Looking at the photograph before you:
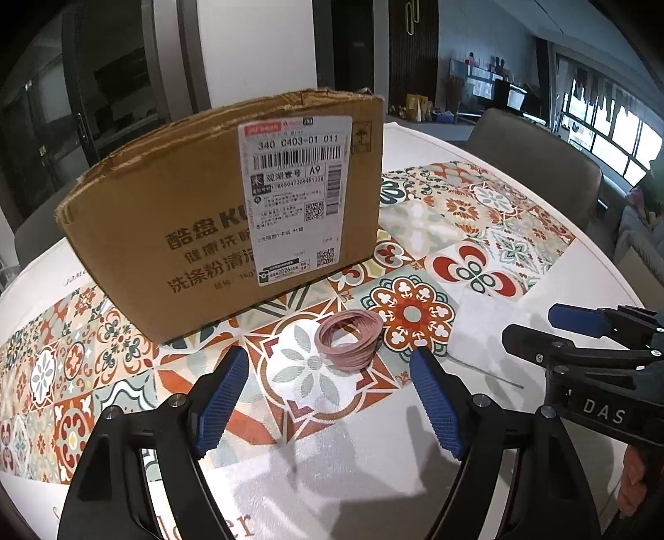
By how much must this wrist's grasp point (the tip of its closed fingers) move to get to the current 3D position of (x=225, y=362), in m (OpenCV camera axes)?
(-0.043, -0.001, -0.033)

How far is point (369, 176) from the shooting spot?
0.181m

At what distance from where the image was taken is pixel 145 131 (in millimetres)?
2040

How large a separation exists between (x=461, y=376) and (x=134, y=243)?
9.63 inches

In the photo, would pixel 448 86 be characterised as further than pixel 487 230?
Yes

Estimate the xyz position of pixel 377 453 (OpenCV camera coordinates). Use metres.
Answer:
(0.031, 0.110, 0.136)

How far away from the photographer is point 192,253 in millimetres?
151

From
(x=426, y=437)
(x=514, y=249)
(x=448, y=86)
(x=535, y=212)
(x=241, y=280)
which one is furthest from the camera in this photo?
(x=448, y=86)

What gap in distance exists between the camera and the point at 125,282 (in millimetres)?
134

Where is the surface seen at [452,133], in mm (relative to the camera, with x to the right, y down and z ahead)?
(1287, -1551, 2112)

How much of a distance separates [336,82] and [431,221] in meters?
3.544

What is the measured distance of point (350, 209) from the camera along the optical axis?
193 millimetres

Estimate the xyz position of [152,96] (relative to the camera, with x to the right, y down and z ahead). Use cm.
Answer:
(-217.5, -228.0, 192.2)

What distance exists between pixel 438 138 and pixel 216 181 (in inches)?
105.19

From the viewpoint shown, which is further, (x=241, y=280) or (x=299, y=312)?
(x=299, y=312)

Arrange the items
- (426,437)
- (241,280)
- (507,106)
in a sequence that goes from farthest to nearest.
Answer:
(507,106) > (241,280) > (426,437)

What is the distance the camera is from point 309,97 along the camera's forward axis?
8.62 inches

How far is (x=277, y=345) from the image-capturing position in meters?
0.194

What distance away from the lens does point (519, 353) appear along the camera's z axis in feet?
0.374

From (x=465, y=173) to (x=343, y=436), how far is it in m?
0.463

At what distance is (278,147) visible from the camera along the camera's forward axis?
0.133 metres

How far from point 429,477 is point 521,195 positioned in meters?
0.475

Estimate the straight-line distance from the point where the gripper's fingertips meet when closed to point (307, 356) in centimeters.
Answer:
6.2

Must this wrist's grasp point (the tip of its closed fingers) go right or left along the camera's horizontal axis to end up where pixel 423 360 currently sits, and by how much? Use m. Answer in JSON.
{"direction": "right", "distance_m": 0.040}

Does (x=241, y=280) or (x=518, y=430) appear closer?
(x=518, y=430)

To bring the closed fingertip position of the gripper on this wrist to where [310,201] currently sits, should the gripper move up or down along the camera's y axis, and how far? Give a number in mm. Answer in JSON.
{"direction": "up", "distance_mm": 91}

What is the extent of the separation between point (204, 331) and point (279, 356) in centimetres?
7.5
